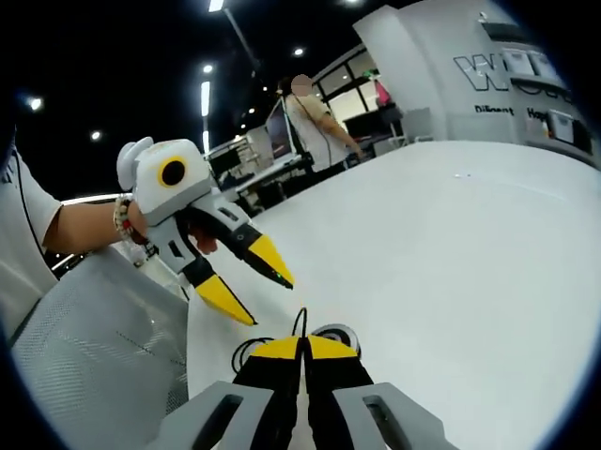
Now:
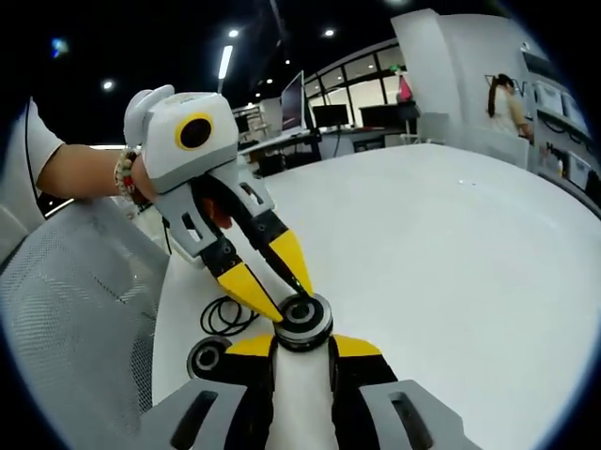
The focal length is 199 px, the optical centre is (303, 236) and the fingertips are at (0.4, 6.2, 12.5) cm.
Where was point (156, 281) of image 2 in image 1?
[179, 329]
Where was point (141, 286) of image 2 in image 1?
[161, 332]
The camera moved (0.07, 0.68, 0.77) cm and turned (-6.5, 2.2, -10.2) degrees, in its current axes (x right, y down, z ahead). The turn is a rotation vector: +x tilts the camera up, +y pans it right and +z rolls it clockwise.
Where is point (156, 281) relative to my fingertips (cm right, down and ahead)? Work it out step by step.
Match in image 1: (179, 329)
Lens distortion: too large to triangulate
Depth: about 23.9 cm
Right of the camera: about -22.6 cm
Down from the camera: about 7.0 cm
From the fingertips = (right, down, depth) - fingertips = (-22.6, 7.0, 23.9) - (0.4, 6.2, 12.5) = (-23.0, 0.8, 11.4) cm
Between the fingers? no
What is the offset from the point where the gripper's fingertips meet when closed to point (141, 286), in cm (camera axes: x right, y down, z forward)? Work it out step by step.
Match in image 1: (161, 332)
Lens distortion: too large to triangulate
Depth: about 20.8 cm
Right of the camera: about -23.2 cm
Down from the camera: about 7.2 cm
From the fingertips = (right, down, depth) - fingertips = (-23.2, 7.2, 20.8) - (0.4, 6.2, 12.5) = (-23.6, 1.0, 8.3) cm
Between the fingers? no
